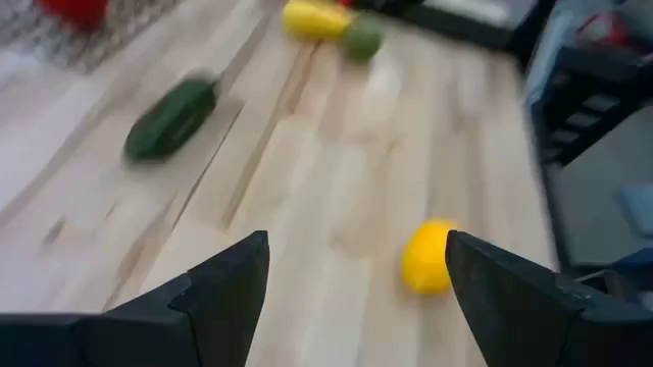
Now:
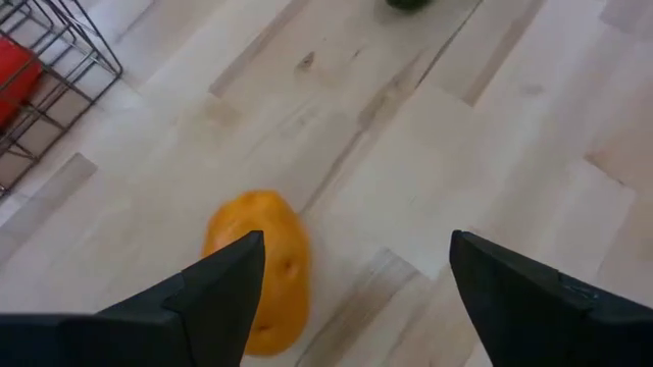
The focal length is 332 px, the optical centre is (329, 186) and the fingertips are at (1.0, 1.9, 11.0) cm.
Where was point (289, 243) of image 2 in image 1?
out of view
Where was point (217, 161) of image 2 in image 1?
out of view
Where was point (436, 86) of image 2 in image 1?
[193, 219]
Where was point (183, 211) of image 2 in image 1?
out of view
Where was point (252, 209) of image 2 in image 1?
out of view
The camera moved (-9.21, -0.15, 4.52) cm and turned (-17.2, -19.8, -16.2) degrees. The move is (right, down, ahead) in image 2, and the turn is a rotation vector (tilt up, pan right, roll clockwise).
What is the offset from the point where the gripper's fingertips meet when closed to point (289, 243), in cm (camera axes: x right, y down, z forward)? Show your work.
Same point in image 1: out of view, so can't triangulate
Depth ≈ 18.2 cm
Right of the camera = (x - centre x) * depth / focal length = (289 - 329) * 18.2 / 332 = -2.2 cm
Down from the camera = (y - centre y) * depth / focal length = (243 - 186) * 18.2 / 332 = 3.1 cm
From the fingertips = (right, down, depth) - fingertips = (-2.2, 3.1, 18.2) - (1.0, 1.9, 11.0) = (-3.2, 1.2, 7.2) cm
Between the fingers? no
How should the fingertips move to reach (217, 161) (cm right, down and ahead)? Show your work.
Same point in image 1: out of view, so can't triangulate
Depth ≈ 24.4 cm
Right of the camera = (x - centre x) * depth / focal length = (217 - 329) * 24.4 / 332 = -8.2 cm
Down from the camera = (y - centre y) * depth / focal length = (161 - 186) * 24.4 / 332 = -1.8 cm
From the fingertips = (right, down, depth) - fingertips = (-8.2, -1.8, 24.4) - (1.0, 1.9, 11.0) = (-9.2, -3.7, 13.4) cm
Between the fingers? no
